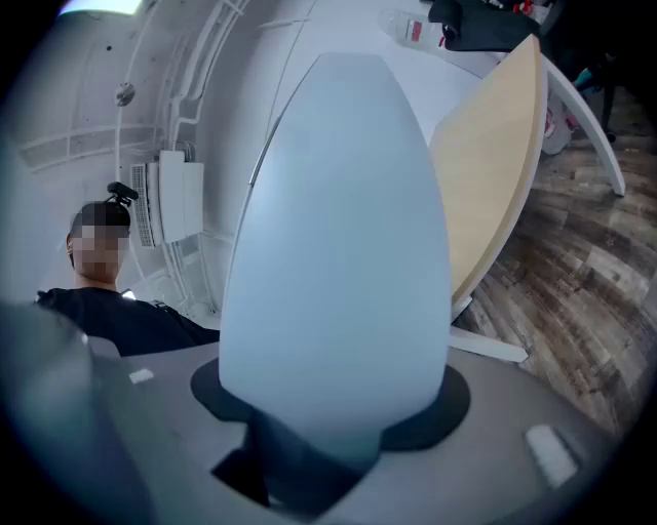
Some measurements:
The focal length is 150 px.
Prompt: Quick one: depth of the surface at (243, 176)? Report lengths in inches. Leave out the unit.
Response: 64.9

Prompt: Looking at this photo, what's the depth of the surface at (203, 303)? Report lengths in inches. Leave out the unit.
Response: 114.2

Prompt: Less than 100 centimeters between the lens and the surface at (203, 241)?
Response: no

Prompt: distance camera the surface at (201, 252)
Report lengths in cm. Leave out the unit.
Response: 251.1

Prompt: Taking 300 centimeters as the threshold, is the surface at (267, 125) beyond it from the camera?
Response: no

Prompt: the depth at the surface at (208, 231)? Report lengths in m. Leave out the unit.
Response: 2.217

